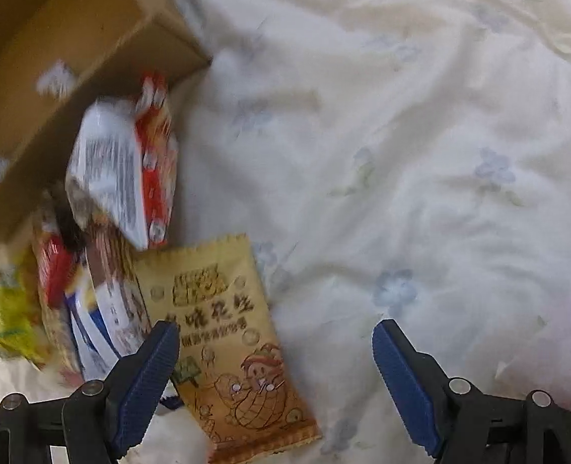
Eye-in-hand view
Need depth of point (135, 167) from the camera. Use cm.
11.4 centimetres
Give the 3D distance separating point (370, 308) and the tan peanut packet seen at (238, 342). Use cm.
6.2 centimetres
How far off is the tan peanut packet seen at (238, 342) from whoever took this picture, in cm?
13.3 centimetres
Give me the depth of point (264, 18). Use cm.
15.9 centimetres
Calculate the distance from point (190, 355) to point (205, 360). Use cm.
0.8 centimetres
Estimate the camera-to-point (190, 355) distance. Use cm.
12.9 centimetres
